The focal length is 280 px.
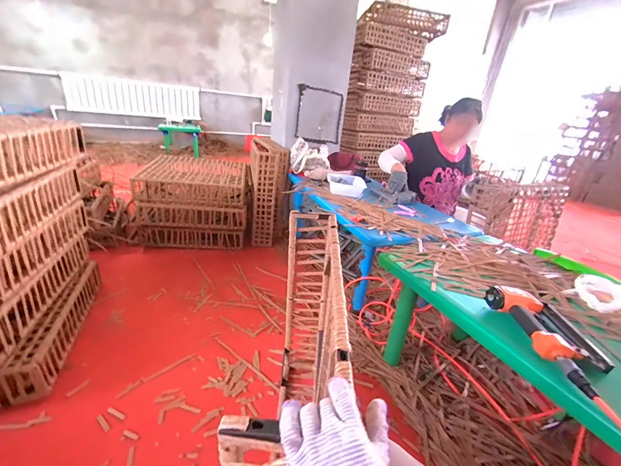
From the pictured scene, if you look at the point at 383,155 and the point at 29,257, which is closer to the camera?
the point at 29,257

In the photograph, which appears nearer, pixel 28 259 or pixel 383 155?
pixel 28 259

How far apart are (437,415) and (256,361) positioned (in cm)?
64.7

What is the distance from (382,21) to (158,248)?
2.321 m

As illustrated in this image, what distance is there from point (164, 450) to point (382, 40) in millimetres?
2623

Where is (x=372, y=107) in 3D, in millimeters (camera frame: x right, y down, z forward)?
(521, -1045, 2371)

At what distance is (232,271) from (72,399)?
869mm

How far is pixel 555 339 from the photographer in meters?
0.576

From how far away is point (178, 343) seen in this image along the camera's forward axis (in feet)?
3.741

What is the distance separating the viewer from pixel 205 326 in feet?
4.045

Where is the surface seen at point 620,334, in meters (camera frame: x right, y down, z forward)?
(0.727, 0.239, 0.666)

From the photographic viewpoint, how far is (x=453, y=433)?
868mm

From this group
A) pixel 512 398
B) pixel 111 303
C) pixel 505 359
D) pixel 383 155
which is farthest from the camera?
pixel 383 155

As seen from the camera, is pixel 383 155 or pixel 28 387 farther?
pixel 383 155

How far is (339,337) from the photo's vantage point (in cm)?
38.2

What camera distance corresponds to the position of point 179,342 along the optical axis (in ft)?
3.747

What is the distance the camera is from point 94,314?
4.177 ft

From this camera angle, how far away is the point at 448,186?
165.2cm

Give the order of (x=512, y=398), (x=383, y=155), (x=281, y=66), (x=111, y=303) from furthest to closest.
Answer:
1. (x=281, y=66)
2. (x=383, y=155)
3. (x=111, y=303)
4. (x=512, y=398)

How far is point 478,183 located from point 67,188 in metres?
1.853

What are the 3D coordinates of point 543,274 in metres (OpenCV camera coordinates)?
(0.725, 0.129, 0.884)

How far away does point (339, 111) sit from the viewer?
2.011 meters

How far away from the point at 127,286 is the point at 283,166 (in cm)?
114.5
